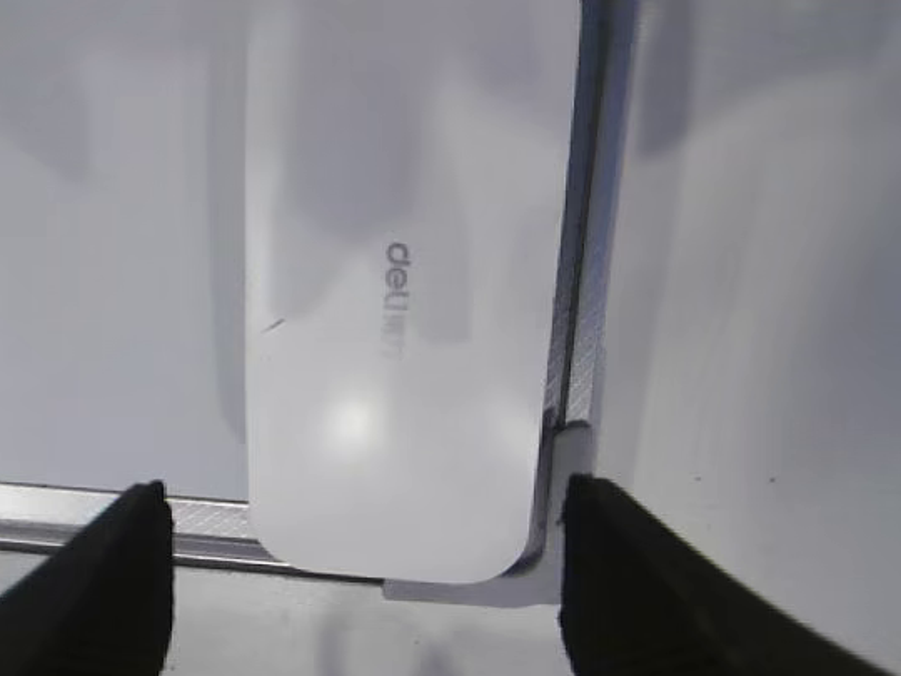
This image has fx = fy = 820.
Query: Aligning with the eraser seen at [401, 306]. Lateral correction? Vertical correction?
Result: 0.9 cm to the right; 1.6 cm up
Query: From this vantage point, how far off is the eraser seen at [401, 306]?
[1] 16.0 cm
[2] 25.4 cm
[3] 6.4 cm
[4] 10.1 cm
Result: 1
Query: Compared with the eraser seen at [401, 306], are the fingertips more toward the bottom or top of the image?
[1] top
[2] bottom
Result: 2
